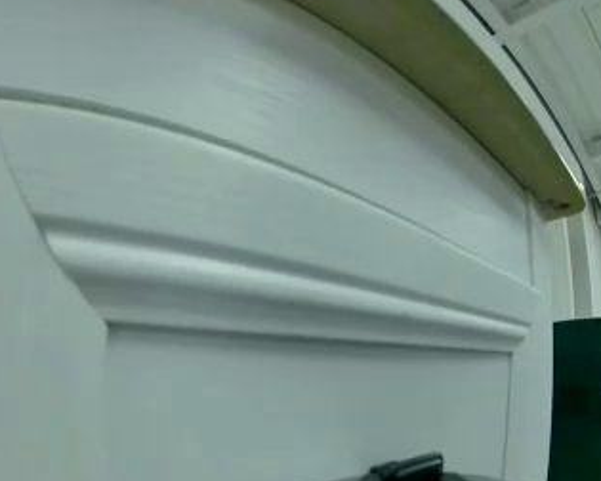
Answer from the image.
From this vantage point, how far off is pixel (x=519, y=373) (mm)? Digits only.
130
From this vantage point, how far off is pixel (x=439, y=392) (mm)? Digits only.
108
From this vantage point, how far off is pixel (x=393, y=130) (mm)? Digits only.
145
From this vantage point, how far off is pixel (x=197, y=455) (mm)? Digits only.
78
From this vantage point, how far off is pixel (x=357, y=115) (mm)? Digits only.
141
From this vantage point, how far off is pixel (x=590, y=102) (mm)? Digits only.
1750
